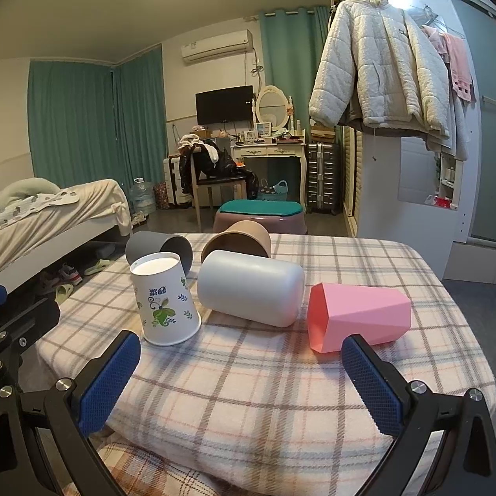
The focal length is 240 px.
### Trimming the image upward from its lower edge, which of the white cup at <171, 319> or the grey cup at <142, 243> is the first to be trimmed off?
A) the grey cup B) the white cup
B

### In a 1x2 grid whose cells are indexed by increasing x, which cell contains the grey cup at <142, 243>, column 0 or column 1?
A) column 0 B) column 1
A

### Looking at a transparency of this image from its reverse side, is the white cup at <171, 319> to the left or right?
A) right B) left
A

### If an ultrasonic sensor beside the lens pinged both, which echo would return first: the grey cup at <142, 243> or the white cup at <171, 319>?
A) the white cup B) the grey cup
A

